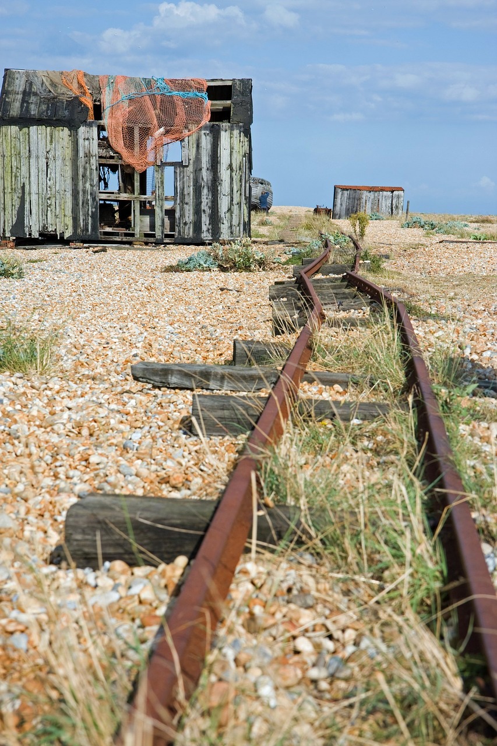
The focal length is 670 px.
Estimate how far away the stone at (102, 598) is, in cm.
209.0
